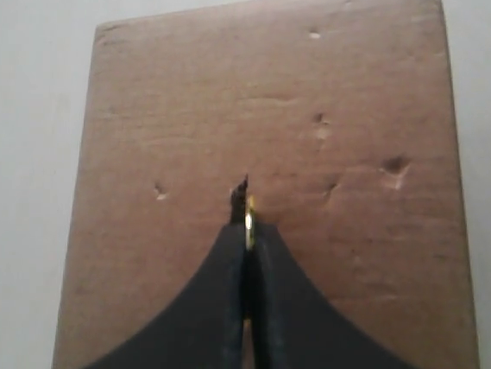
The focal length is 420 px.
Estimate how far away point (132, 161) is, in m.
0.157
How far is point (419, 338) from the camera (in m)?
0.115
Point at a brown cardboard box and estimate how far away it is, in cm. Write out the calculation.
Position in the image: (316, 92)
Opposite edges: (78, 172), (458, 172)
Size in pixels = 458 − 78 = 380 px
Actual size ≈ 13.1 cm
Depth = focal length × actual size / size in pixels = 420 × 13.1 / 380 = 14.5 cm
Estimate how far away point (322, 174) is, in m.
0.133
